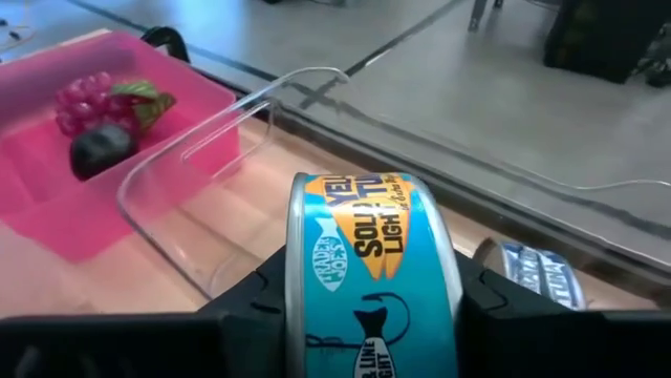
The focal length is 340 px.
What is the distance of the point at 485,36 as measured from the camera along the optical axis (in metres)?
2.506

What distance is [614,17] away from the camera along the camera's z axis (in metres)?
1.836

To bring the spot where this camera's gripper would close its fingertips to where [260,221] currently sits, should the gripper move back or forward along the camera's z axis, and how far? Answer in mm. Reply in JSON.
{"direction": "forward", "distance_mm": 181}

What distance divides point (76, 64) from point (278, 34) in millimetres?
2483

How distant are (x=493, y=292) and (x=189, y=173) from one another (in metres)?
0.281

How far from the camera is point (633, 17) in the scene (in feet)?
5.881

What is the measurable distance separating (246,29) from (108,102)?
2.714 metres

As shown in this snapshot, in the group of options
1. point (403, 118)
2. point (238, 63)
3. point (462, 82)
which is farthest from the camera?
point (238, 63)

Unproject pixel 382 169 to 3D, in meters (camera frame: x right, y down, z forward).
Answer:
(0.045, -0.015, 0.321)

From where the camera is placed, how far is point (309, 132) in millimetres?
356

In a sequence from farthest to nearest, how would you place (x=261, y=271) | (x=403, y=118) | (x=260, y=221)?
(x=403, y=118) > (x=260, y=221) > (x=261, y=271)

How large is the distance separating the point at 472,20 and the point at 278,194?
2861 millimetres

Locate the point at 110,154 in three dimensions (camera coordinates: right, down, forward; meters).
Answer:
(-0.188, -0.026, 0.286)

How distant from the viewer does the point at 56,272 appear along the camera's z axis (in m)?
0.259

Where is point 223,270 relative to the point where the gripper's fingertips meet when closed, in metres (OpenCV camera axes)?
(-0.093, 0.045, 0.148)

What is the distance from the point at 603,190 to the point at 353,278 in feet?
5.891

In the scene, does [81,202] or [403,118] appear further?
[403,118]

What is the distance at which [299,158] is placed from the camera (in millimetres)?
344

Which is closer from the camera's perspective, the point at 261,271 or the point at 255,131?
the point at 261,271

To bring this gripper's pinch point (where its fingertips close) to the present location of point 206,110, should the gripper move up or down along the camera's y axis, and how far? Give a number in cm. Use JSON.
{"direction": "up", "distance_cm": 9.6}

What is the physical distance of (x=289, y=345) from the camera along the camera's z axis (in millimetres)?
64

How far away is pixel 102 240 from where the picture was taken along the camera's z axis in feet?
0.875

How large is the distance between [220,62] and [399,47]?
4.141ft

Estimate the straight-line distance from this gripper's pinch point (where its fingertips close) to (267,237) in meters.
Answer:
0.181

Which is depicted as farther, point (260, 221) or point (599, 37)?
point (599, 37)

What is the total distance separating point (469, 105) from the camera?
1912 millimetres

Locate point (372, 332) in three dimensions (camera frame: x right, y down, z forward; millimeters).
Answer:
(7, 28, 66)
